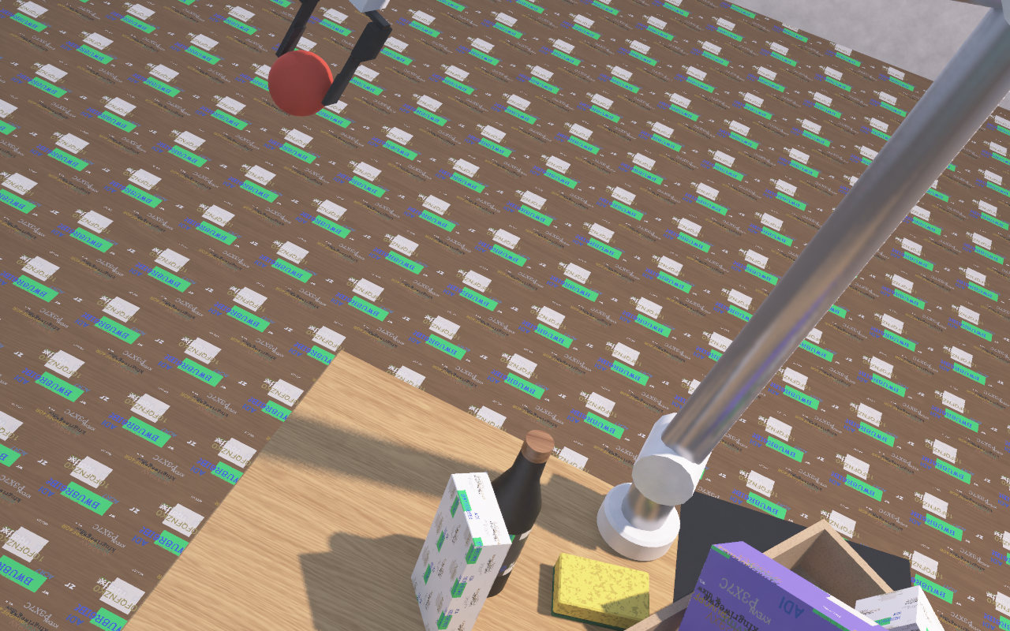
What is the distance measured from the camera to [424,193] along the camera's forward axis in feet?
11.33

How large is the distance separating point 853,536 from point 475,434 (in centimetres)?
160.9

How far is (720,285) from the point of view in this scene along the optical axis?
3523 mm

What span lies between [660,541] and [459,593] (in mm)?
309

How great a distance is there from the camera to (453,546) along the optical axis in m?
1.34

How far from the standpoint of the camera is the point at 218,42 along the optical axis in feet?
12.08

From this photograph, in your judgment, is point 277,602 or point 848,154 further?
point 848,154

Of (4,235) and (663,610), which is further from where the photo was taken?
(4,235)

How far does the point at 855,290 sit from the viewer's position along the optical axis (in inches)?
144.69

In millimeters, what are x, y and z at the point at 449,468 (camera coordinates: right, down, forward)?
(-66, 181, 1594)

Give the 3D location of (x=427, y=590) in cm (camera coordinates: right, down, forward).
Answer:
(-8.2, 29.0, 141.6)

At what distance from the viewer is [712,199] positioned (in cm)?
380.2

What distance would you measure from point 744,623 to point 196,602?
1.831 feet

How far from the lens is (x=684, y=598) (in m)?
1.45

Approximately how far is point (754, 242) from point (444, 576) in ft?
8.20

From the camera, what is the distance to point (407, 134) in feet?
11.87

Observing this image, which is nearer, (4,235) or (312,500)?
(312,500)

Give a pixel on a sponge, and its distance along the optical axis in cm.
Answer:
(599, 593), 148.4 cm
